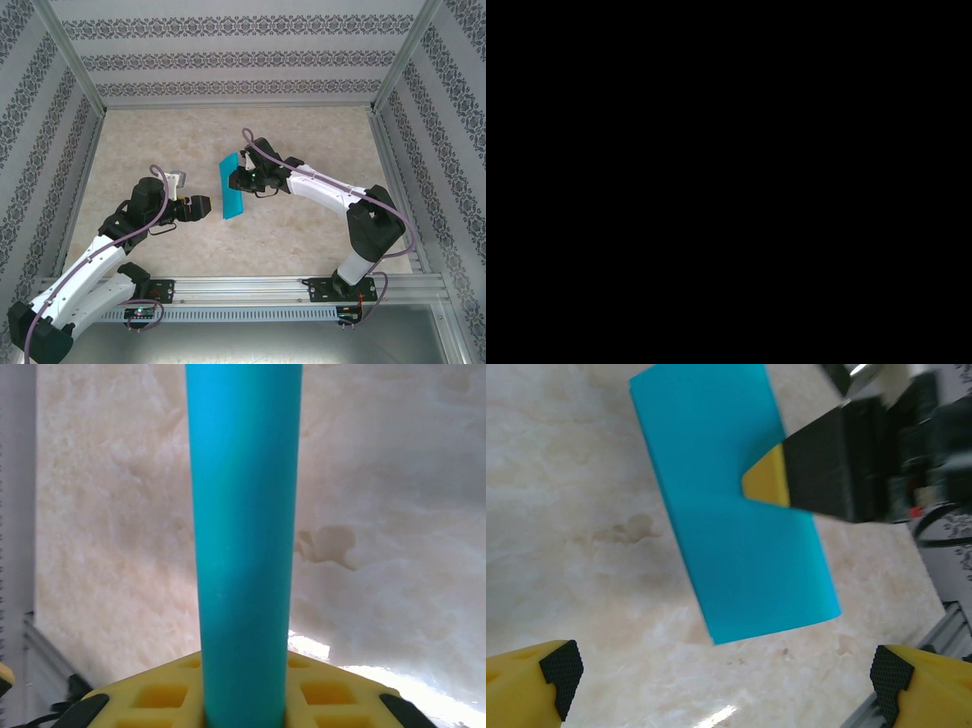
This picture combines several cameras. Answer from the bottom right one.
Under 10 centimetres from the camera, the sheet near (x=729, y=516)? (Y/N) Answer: N
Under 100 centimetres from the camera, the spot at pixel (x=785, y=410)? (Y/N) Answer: Y
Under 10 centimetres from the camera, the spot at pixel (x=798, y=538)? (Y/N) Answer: N
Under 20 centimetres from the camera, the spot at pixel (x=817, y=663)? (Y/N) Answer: N
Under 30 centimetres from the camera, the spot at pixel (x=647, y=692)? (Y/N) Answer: Y
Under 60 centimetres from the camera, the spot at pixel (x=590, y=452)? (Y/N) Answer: Y
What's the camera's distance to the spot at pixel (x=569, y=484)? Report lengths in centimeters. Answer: 26.1
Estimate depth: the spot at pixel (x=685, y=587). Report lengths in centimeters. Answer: 29.3
